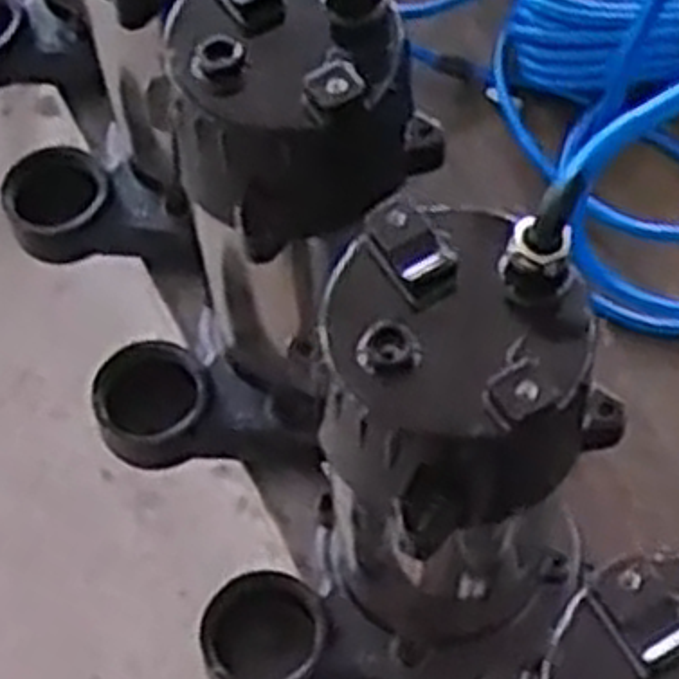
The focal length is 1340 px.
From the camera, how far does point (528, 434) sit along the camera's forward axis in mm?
439

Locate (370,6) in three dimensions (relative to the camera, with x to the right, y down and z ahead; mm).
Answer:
(11, -118, 475)

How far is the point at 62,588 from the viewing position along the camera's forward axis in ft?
4.643

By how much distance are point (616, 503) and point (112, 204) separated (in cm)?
29.8

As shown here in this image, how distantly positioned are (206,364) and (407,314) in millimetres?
238

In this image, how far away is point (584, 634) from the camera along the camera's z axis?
0.364m

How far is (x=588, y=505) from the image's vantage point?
0.639 meters

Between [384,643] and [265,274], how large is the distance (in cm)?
16.5

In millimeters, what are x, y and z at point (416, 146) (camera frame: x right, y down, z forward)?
(30, -74, 513)

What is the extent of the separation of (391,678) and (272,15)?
10.97 inches

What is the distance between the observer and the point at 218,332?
653 mm

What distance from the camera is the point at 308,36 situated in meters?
0.498

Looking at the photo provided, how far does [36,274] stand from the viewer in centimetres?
154.4

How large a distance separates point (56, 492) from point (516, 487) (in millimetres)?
1107

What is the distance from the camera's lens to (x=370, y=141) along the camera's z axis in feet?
1.665

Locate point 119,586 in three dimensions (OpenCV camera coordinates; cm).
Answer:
(-23.2, 26.1, 141.5)

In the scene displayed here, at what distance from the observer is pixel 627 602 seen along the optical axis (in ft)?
1.184
